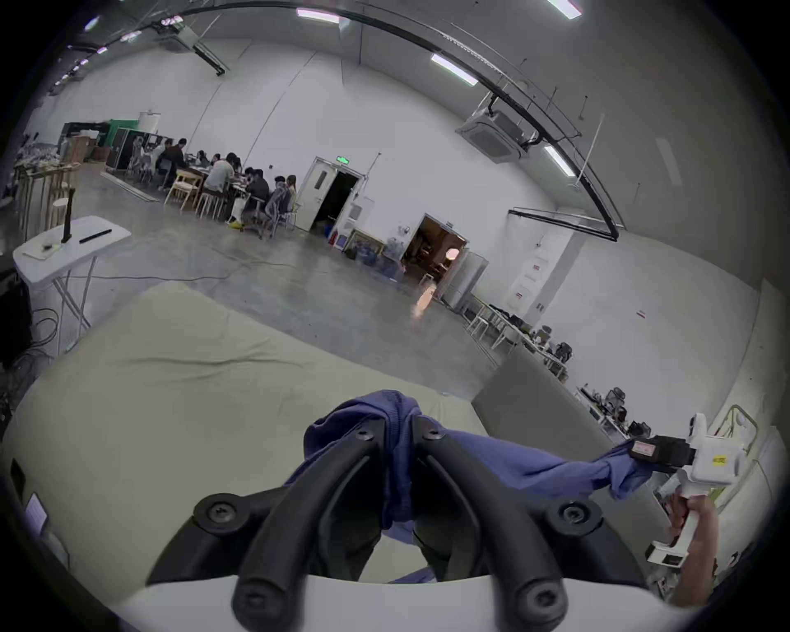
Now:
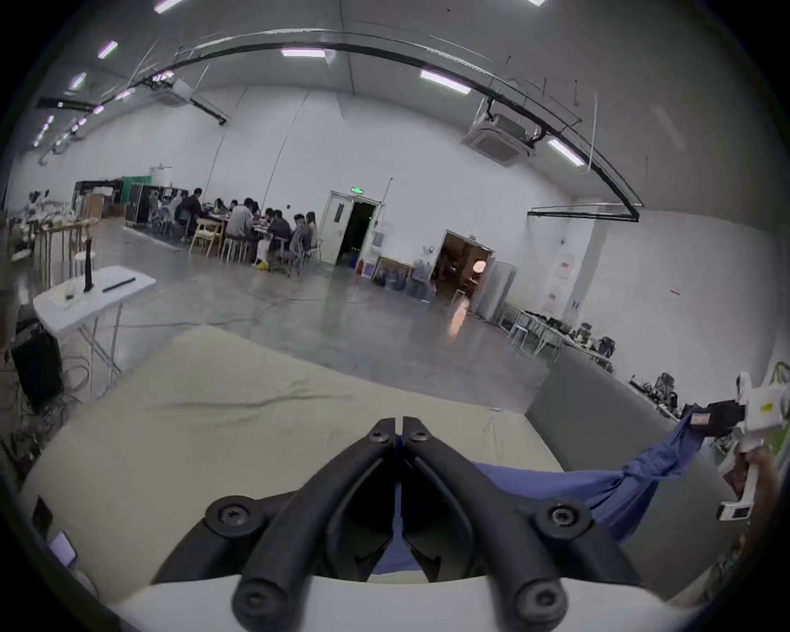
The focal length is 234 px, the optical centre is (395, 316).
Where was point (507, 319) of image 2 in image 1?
[471, 310]
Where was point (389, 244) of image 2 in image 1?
[366, 218]
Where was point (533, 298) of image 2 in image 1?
[499, 293]
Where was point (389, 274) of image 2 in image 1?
[361, 248]
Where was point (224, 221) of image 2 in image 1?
[204, 174]
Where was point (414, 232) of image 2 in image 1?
[392, 210]
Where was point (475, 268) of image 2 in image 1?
[448, 255]
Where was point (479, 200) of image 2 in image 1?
[464, 190]
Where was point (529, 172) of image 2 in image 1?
[518, 172]
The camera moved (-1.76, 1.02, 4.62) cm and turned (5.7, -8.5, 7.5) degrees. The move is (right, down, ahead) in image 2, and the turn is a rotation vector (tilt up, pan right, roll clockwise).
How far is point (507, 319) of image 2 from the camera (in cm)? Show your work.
Same point in image 1: (471, 310)
Lens distortion: too large to triangulate
Estimated depth ≈ 693.6 cm
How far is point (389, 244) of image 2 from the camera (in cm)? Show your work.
Same point in image 1: (366, 218)
Lens distortion: small
Without the rotation = (366, 218) rotated by (-5.7, 8.5, -7.5) degrees = (391, 247)
Parallax in y = 247 - 244 = 3 px, too small to triangulate
Estimated depth ≈ 649.9 cm
